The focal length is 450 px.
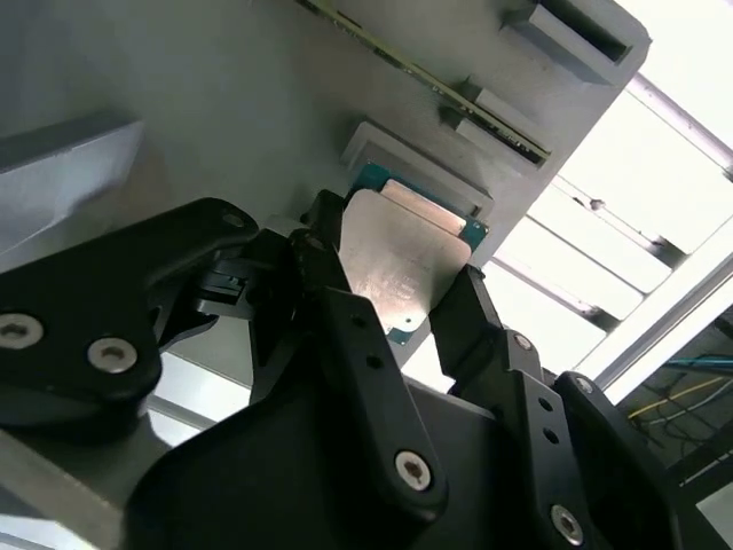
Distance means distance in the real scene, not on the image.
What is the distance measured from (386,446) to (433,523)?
1.2 cm

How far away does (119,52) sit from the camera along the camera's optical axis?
0.153 metres

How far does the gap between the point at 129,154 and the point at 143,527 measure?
15.0 cm

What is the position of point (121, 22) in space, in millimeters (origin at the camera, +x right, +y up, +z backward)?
(-81, 83, -149)

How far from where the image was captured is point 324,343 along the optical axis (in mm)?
82

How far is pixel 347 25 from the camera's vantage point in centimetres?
14.3

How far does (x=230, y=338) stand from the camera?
8.13 inches

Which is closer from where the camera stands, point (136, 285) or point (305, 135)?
point (136, 285)

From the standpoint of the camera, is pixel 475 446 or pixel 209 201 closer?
pixel 475 446

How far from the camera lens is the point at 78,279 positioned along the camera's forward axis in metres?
0.071

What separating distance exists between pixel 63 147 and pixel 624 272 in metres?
0.216

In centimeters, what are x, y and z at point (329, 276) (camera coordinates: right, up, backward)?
(-0.8, -0.1, -10.0)

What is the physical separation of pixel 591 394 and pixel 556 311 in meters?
0.106

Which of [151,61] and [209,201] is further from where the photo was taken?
[151,61]

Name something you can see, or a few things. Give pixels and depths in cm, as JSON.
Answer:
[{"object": "cpu", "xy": [404, 253], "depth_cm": 14.1}]

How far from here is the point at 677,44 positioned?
0.159 metres

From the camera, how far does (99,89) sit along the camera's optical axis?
0.519ft

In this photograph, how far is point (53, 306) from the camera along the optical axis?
6.4 cm
